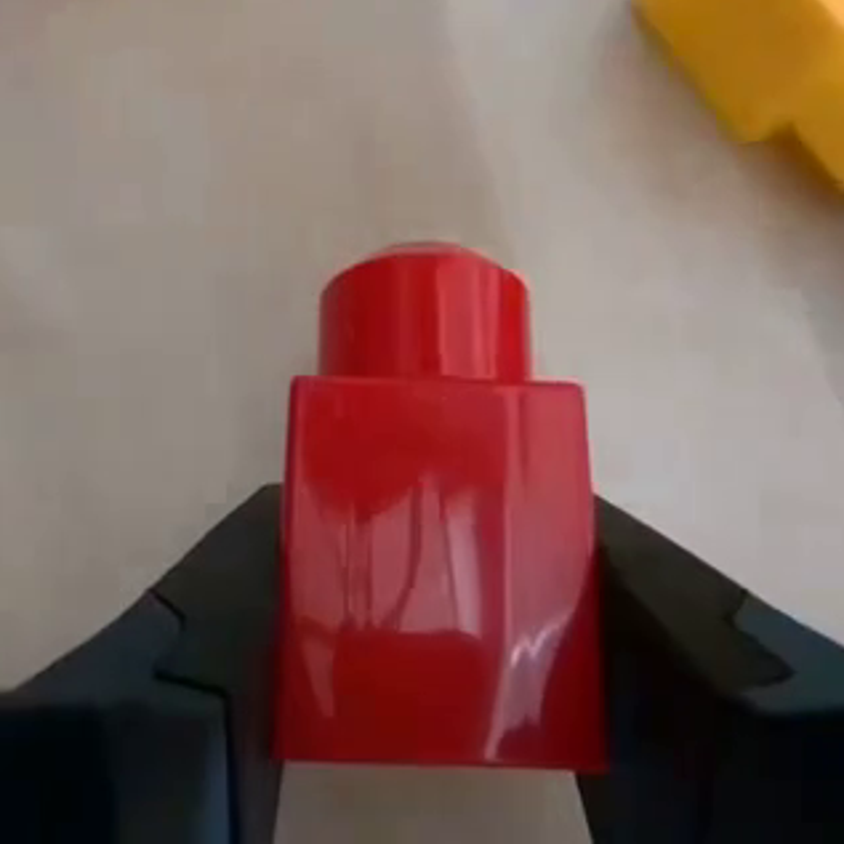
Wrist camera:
The estimated length of the red block is 5.2 cm.
The real-world width of the red block is close to 3.0 cm.
The camera is separated from the red block by 8.2 cm.
